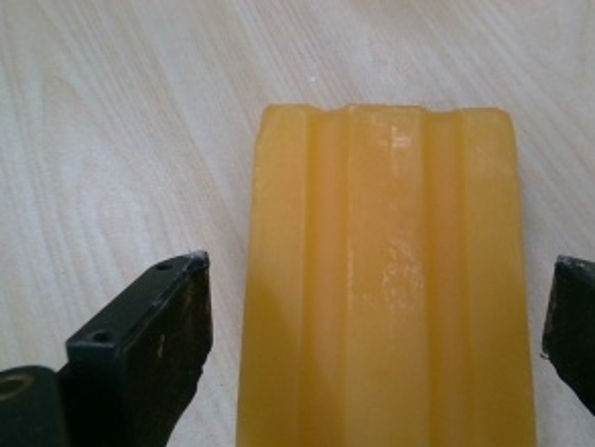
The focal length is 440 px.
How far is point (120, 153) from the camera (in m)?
0.15
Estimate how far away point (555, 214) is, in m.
0.14
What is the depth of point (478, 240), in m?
0.12
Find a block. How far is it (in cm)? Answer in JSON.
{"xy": [388, 305], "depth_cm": 11.1}
